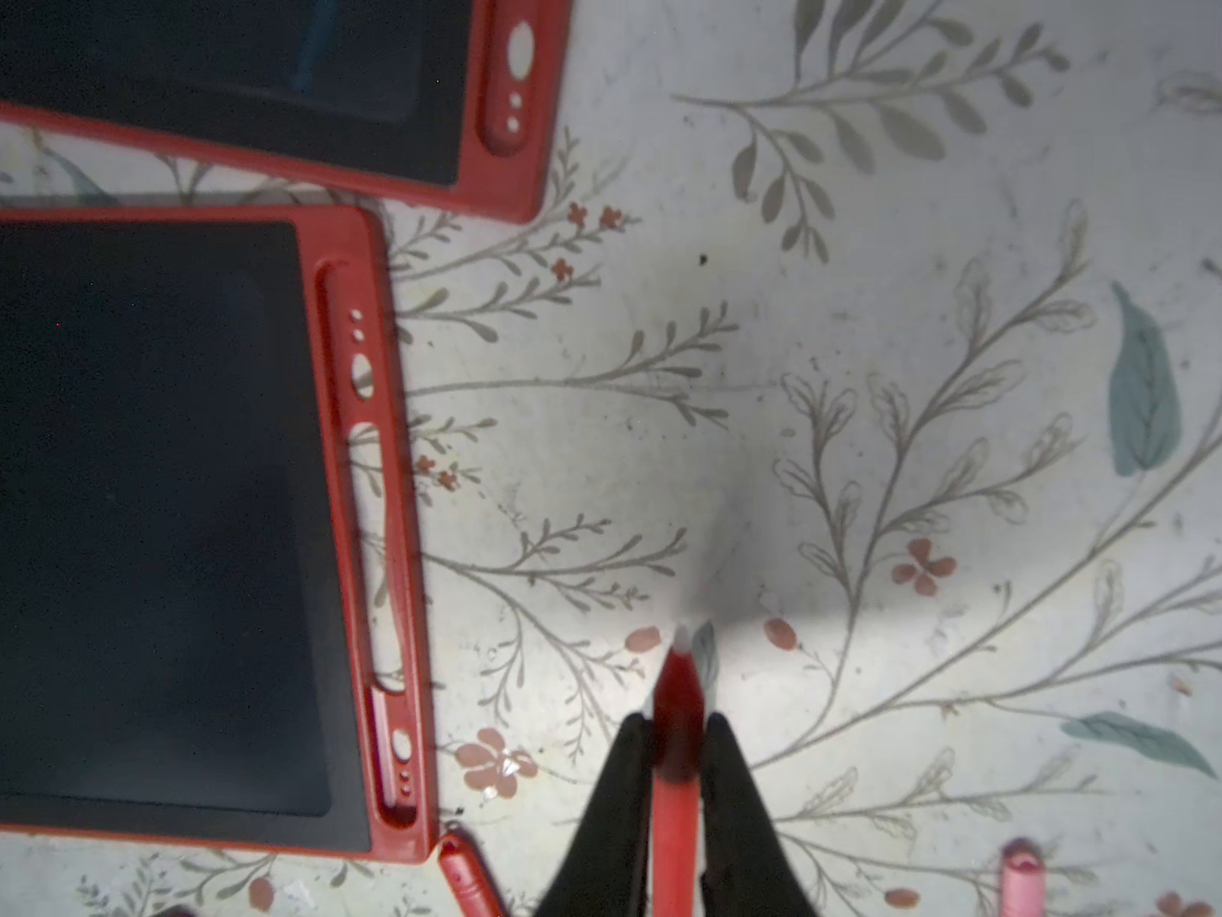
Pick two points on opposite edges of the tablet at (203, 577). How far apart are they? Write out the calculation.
Real size ≈ 14.5 cm
Endpoints: (203, 208), (203, 843)
Size in pixels = 843 - 208 = 635 px
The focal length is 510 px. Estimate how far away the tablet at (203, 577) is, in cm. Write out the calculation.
Distance = focal length · real size / size in pixels = 510 · 14.5 / 635 = 11.6 cm
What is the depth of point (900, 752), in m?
0.117
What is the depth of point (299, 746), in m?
0.126
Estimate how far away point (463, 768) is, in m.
0.126
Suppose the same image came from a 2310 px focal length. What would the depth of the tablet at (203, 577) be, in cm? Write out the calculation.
Distance = focal length · real size / size in pixels = 2310 · 14.5 / 635 = 52.7 cm
